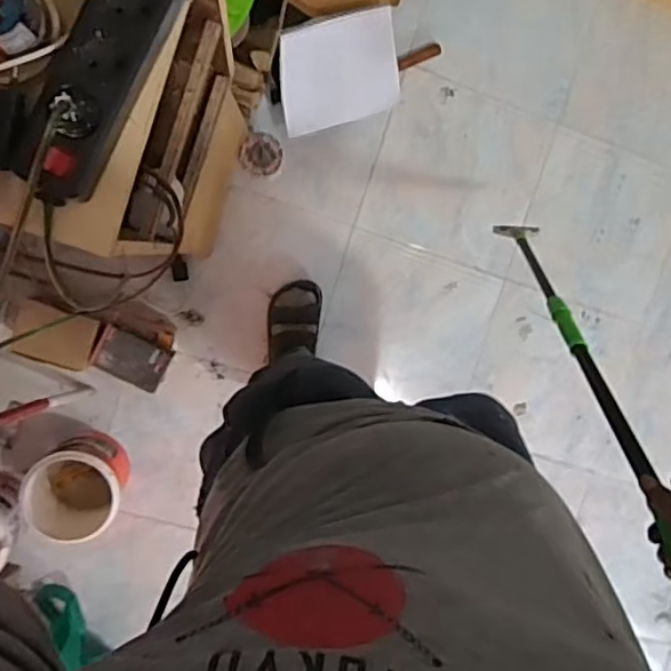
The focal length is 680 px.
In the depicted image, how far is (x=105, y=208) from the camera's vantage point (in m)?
0.544

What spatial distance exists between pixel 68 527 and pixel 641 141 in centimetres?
148.3

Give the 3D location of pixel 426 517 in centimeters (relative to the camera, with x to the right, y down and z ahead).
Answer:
(5.2, 10.2, 38.2)

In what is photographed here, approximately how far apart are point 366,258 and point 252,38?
1.674 feet

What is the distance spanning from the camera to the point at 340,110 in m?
1.394

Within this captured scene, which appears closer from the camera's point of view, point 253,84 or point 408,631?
point 408,631

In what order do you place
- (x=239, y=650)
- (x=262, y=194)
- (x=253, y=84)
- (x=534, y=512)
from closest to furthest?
(x=239, y=650)
(x=534, y=512)
(x=253, y=84)
(x=262, y=194)

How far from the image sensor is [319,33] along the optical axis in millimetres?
1306

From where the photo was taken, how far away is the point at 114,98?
0.512 m

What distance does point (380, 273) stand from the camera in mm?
1511

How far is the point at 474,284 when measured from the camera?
5.036 feet

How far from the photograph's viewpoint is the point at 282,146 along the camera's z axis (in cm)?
138.6

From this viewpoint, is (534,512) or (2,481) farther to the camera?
(2,481)

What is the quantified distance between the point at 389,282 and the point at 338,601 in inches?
50.11

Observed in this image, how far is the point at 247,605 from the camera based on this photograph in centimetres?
26.6

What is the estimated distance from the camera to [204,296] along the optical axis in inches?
57.15

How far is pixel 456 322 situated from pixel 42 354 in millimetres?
870

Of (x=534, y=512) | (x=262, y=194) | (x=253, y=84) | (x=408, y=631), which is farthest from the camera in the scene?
(x=262, y=194)

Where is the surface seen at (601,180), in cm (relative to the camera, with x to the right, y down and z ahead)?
(61.4, -35.8, 153.5)

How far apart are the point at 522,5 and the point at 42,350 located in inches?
48.28

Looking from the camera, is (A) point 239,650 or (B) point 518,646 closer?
(A) point 239,650

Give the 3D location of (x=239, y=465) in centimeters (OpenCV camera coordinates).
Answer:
(-7.8, 10.7, 56.0)

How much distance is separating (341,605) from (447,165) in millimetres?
1345
